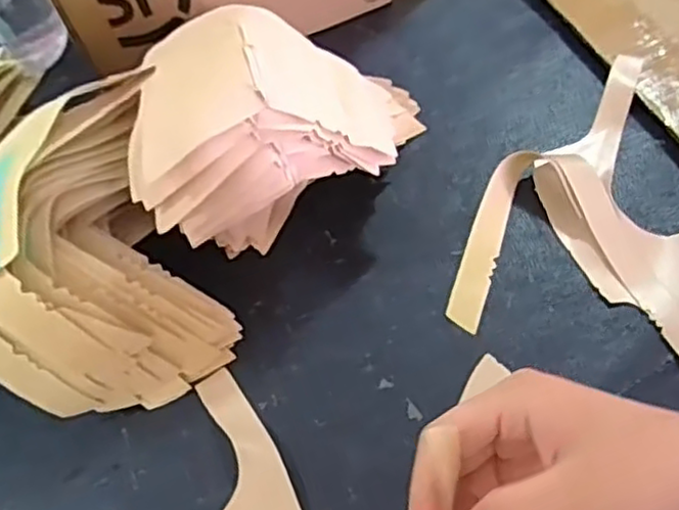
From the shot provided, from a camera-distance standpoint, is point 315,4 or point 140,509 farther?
point 315,4

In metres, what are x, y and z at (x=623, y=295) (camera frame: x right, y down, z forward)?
(0.162, 0.023, 0.370)

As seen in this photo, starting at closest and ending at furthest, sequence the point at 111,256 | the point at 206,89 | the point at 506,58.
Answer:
the point at 206,89, the point at 111,256, the point at 506,58

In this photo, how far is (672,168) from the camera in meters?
0.413

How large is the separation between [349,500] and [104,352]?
0.139m

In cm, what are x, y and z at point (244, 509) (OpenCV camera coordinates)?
(-4.4, 12.5, 33.5)

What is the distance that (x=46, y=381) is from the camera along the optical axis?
1.180 ft

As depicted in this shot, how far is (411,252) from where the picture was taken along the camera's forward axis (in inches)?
16.12

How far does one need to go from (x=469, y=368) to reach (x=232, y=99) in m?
0.176

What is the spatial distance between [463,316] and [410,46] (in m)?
0.219

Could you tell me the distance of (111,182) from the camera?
0.374m

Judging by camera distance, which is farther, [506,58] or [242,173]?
[506,58]

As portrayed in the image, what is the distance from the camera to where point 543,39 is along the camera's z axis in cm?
49.3

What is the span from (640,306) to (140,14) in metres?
0.338

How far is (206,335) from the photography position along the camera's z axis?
1.269 ft

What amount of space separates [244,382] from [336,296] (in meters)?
0.070

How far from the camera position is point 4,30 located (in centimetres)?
52.4

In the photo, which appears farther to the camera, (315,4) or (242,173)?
(315,4)

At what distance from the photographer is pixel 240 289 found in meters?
0.414

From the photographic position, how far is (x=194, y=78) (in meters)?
0.339

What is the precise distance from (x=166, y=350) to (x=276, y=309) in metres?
0.063

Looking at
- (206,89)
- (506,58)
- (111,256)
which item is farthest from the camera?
(506,58)

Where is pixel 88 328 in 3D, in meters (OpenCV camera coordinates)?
(-0.114, 0.038, 0.353)
